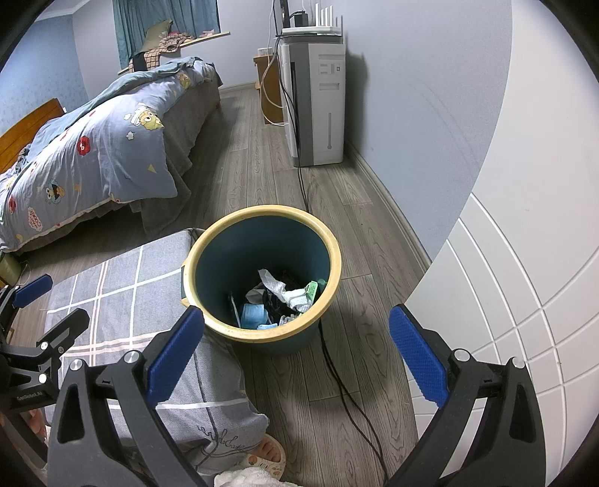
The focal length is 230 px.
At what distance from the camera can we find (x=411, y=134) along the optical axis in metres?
0.526

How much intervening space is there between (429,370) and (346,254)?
63.0 cm

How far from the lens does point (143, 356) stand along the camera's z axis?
0.063 metres

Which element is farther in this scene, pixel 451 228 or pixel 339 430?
pixel 451 228

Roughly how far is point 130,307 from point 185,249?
0.167 m

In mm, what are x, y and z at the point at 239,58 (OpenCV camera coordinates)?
(-741, -2408, 2178)

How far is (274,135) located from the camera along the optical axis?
1.292 m

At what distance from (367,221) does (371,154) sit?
0.918 ft

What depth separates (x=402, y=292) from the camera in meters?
0.584

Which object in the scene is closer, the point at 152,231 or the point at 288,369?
the point at 288,369

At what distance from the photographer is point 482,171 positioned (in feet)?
0.635

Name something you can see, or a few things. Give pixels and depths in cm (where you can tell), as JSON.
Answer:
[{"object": "white door", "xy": [524, 299]}, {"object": "wood floor", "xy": [254, 160], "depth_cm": 108.6}]

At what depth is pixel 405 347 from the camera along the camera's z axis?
3.37 inches

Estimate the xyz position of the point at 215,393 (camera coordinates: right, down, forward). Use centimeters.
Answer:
(-11.4, 20.8, 25.9)

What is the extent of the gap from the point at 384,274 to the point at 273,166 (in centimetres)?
71.1

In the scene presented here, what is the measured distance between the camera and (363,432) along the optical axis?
14.36 inches

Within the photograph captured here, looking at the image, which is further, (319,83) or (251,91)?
(251,91)

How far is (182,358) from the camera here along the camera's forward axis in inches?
3.11
